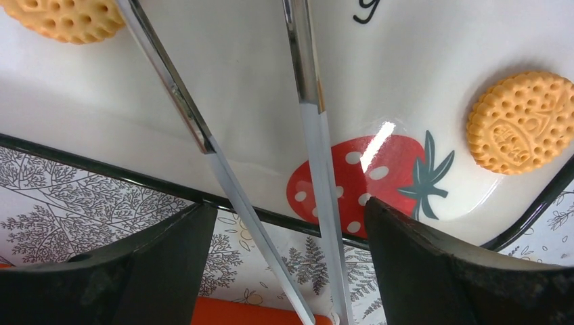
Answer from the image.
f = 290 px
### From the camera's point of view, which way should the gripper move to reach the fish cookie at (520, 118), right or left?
Right.

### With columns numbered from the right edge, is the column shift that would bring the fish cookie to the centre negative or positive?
Positive.

